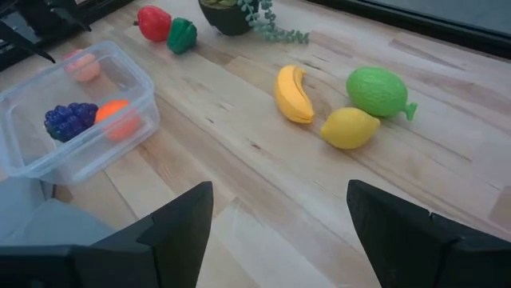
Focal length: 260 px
Q: With x increasing rightward in the image, would sorting the list [the orange fruit at pixel (126,125), the lime-green fruit at pixel (377,90)] by descending x leave it unchanged?
1: no
2: yes
A: 1
Q: Which direction, left or right from the camera's perspective, does the orange fruit at pixel (126,125) travel if someone pushes it directly toward the lime-green fruit at pixel (377,90)?
1: left
2: right
A: 2
